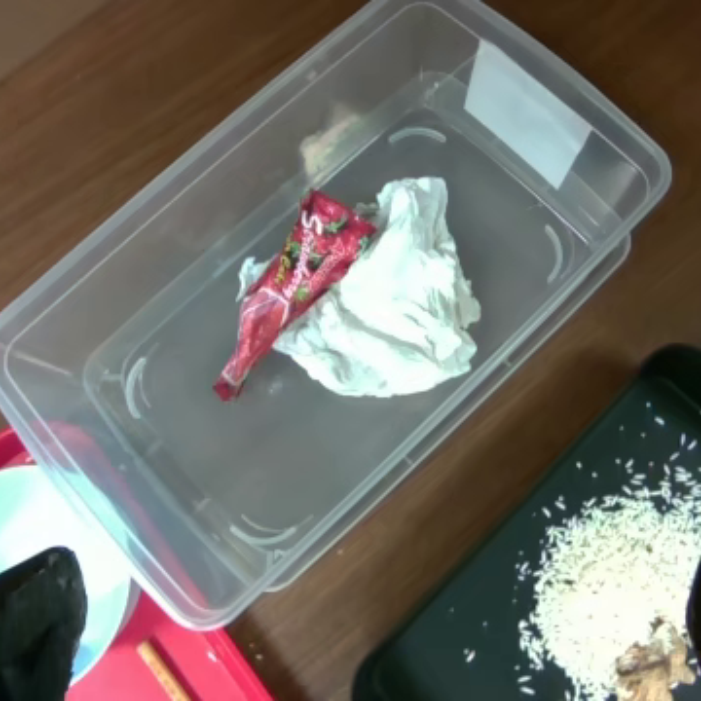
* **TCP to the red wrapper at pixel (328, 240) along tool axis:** 30 centimeters
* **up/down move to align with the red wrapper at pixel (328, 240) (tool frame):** down by 3 centimeters
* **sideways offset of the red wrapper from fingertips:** left by 4 centimeters
